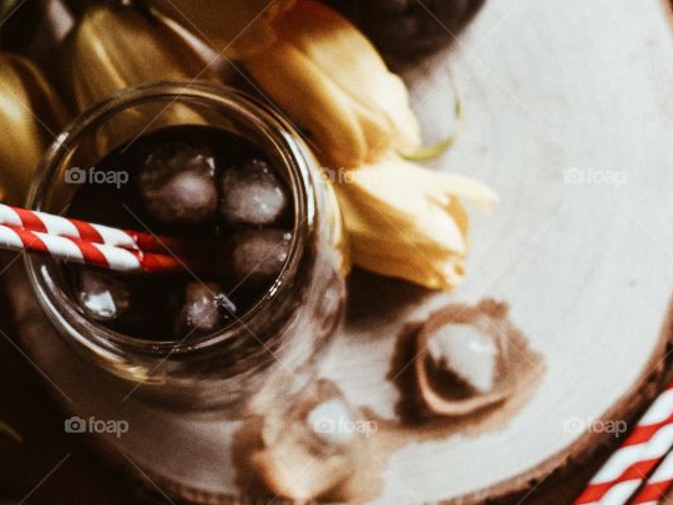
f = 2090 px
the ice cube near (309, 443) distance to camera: 66.7 cm
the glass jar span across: 8.9 cm
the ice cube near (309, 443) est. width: 3.3 cm
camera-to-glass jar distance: 59.2 cm
